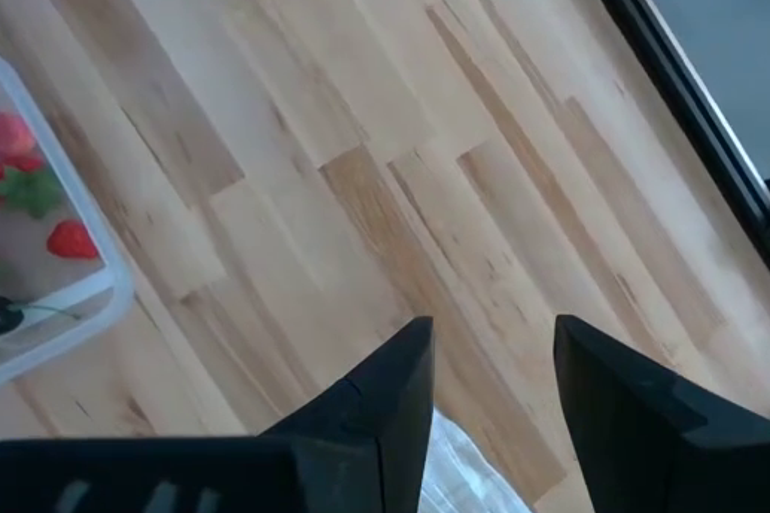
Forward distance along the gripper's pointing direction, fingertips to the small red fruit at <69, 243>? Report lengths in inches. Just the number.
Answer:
7.1
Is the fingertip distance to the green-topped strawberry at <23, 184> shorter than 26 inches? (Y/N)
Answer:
Y
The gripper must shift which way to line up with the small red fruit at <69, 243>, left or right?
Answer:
left
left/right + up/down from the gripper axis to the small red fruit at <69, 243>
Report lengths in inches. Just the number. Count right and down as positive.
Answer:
[-9.7, 1.6]
